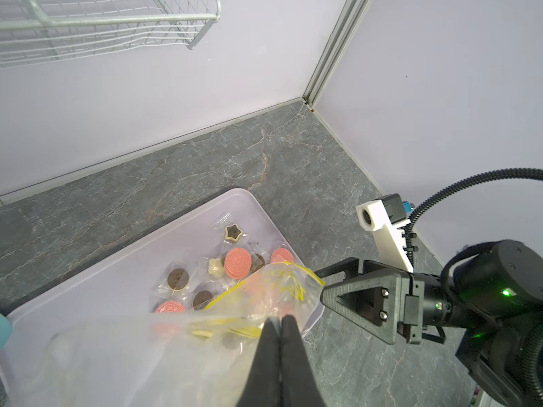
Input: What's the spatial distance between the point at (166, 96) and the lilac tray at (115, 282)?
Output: approximately 29.3 cm
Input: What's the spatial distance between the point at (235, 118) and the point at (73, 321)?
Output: approximately 45.1 cm
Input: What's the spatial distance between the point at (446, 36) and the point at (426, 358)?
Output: approximately 56.5 cm
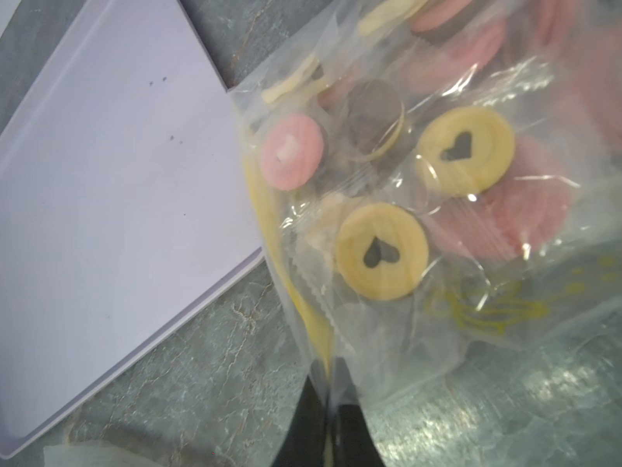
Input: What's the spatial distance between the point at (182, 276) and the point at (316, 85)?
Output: approximately 14.7 cm
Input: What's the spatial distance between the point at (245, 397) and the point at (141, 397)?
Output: approximately 9.6 cm
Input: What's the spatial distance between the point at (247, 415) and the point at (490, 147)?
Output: approximately 19.1 cm
